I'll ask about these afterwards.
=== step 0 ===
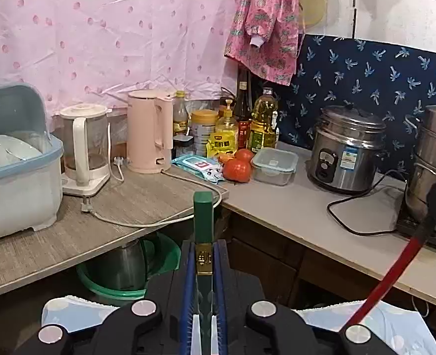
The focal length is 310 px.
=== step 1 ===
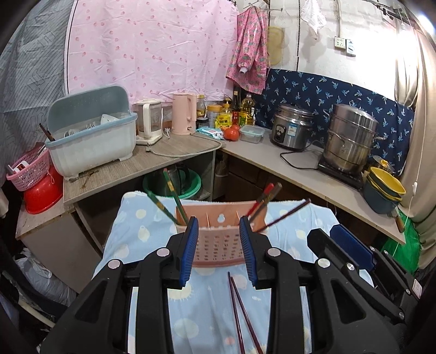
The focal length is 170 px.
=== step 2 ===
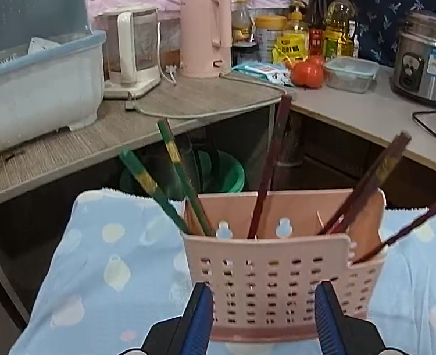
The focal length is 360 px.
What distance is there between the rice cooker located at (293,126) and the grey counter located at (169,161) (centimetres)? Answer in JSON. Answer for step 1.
{"value_cm": 69.9}

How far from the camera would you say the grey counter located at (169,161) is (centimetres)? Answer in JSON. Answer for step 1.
{"value_cm": 66.2}

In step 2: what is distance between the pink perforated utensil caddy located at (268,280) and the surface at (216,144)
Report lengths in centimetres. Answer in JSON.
{"value_cm": 83.0}

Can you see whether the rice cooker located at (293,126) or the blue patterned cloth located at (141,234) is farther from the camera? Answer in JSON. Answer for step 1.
{"value": "rice cooker"}

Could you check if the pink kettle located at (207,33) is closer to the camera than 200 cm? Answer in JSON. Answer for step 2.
{"value": true}

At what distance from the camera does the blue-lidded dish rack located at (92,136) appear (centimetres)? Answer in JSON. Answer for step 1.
{"value_cm": 46.4}

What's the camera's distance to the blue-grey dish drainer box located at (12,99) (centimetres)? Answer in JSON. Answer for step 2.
{"value_cm": 55.9}

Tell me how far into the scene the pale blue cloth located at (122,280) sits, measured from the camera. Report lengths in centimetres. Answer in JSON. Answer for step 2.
{"value_cm": 41.7}

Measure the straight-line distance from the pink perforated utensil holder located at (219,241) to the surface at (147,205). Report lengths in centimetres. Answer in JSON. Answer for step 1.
{"value_cm": 28.8}

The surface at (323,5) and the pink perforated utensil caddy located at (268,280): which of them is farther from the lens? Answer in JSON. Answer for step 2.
{"value": "surface at (323,5)"}

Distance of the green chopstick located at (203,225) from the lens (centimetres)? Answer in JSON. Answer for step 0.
{"value_cm": 11.3}

